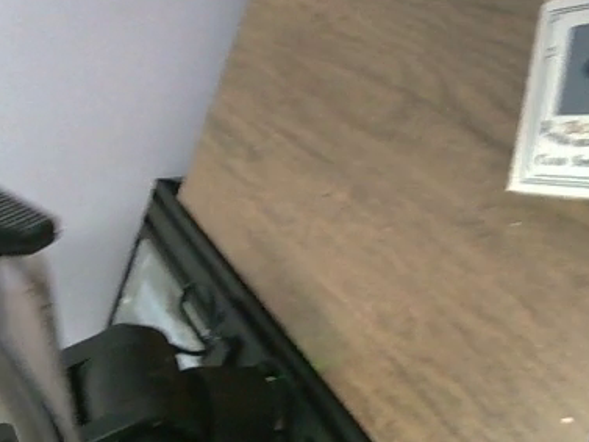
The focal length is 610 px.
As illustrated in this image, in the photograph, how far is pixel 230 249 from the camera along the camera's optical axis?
511 mm

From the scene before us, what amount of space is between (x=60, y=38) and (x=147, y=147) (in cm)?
13.7

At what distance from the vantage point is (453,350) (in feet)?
1.051

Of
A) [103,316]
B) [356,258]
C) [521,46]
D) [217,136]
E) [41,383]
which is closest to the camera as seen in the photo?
[41,383]

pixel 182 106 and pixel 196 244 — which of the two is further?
pixel 182 106

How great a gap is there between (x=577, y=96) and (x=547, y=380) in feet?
0.420

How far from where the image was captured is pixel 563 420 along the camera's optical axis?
0.881 feet

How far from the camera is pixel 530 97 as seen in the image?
0.928ft

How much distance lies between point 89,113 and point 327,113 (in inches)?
10.59

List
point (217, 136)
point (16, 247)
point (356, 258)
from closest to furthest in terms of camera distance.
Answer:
point (16, 247)
point (356, 258)
point (217, 136)

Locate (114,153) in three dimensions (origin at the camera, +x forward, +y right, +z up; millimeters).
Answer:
(619, -182, 68)

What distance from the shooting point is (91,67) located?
56.7 centimetres

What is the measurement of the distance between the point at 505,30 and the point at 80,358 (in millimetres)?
297

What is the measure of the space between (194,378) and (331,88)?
0.218 metres

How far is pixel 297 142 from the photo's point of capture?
17.91 inches

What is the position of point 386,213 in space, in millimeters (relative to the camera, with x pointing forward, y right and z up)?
(373, 56, 5)

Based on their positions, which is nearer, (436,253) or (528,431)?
(528,431)

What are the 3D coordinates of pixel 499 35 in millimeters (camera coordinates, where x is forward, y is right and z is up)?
(325, 109, 98)

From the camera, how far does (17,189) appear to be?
1.927 ft

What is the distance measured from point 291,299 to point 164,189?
0.254m

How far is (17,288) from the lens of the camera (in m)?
0.133

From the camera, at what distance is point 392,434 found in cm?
34.6

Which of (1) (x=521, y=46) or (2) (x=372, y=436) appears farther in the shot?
(2) (x=372, y=436)
